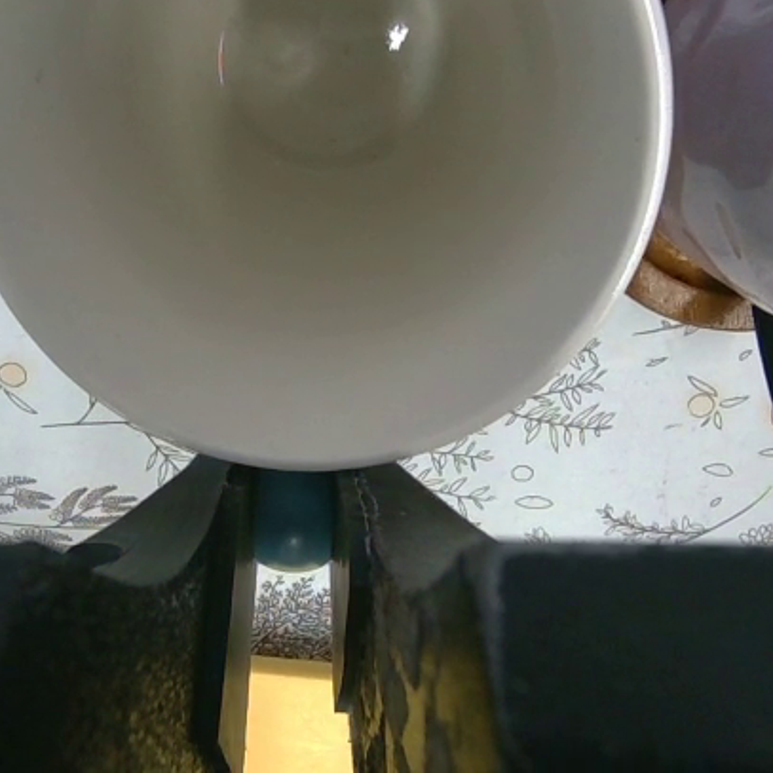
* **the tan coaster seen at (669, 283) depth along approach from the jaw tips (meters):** 0.05
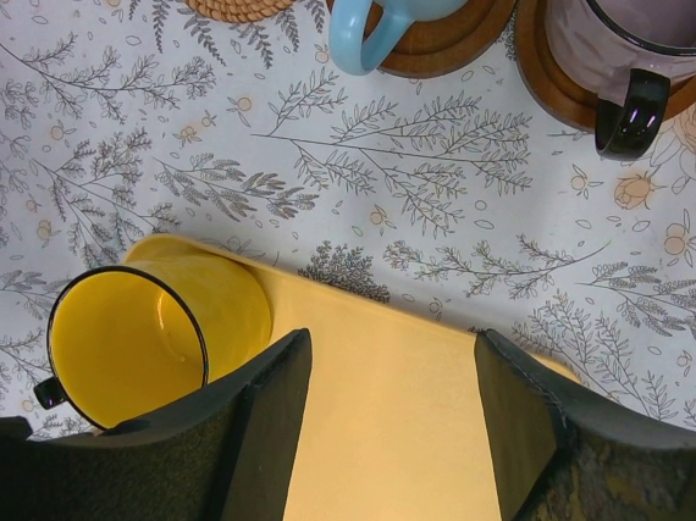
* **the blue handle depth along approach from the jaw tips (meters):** 0.11
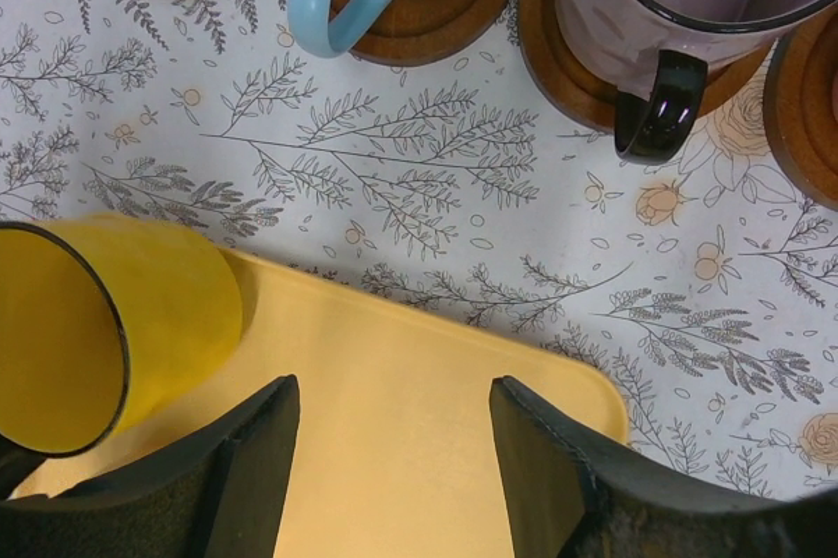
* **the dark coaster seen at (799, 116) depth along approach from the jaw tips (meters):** 0.13
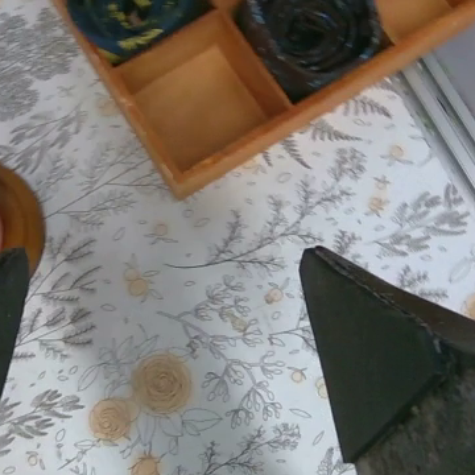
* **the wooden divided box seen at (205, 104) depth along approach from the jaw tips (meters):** 0.21
